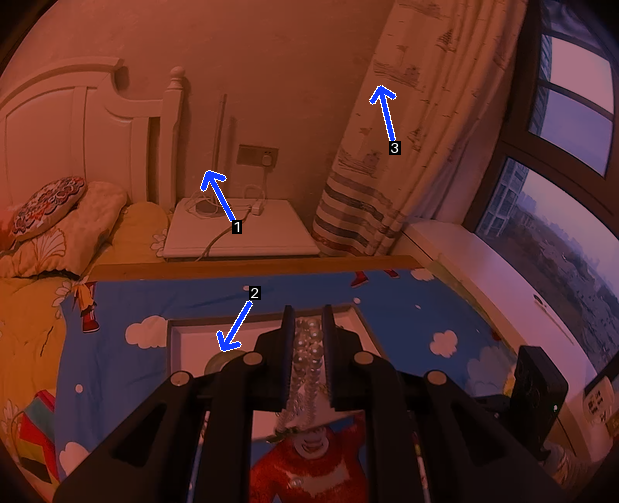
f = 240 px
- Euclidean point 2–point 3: 88.0 centimetres.
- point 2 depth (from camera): 29.5 centimetres.
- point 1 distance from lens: 92.0 centimetres.
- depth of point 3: 65.7 centimetres.
